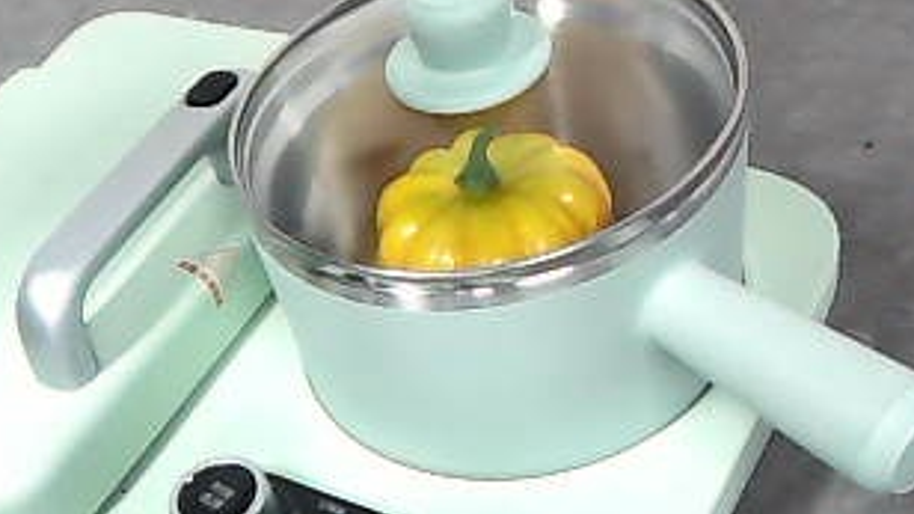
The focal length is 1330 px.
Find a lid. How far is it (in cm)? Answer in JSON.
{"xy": [600, 51], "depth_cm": 43.0}
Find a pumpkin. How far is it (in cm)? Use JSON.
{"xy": [497, 197], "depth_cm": 43.8}
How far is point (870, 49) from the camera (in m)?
0.598
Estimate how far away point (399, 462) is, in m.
0.439
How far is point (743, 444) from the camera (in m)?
0.413
